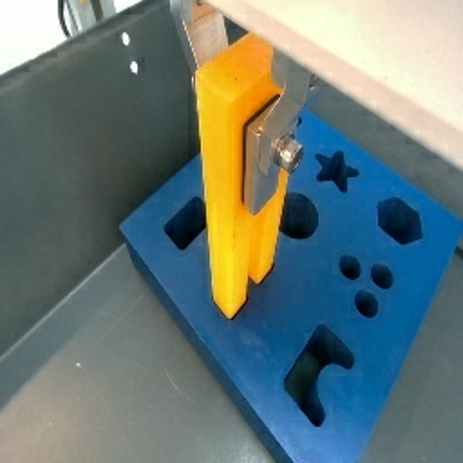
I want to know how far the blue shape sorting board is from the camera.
25.3 cm
